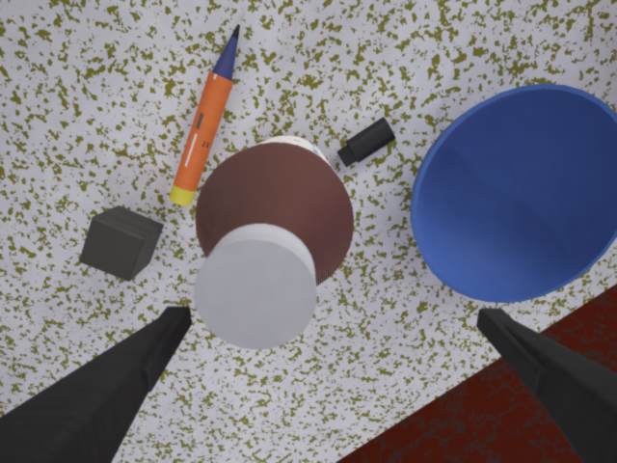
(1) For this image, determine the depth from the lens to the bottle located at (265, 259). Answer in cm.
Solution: The camera is 7.9 cm from the bottle located at (265, 259).
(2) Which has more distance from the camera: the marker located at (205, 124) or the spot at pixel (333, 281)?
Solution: The spot at pixel (333, 281) sits farther back.
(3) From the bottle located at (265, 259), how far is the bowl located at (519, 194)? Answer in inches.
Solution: approx 10.7 in
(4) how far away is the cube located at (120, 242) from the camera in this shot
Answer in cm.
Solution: About 24.7 cm.
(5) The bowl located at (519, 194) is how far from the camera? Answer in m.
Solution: It's 0.277 m away.
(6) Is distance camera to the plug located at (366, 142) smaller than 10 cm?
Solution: No.
